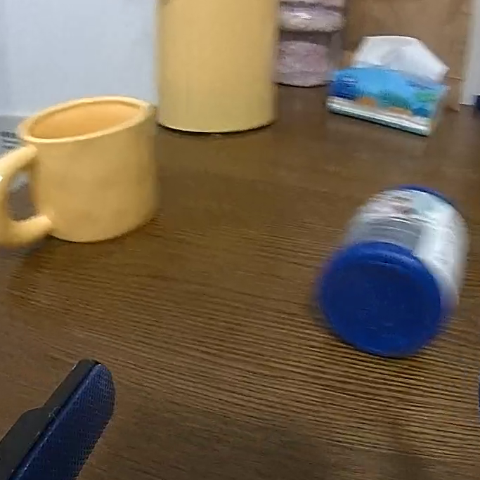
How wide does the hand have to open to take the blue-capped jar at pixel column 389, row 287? Somewhere near 5.8 centimeters.
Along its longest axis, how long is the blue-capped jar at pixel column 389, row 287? I'd guess 9.1 centimeters.
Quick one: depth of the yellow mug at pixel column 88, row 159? I'd say 24.4 centimeters.
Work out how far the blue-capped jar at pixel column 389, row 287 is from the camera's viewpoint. It's roughly 18.6 centimeters from the lens.
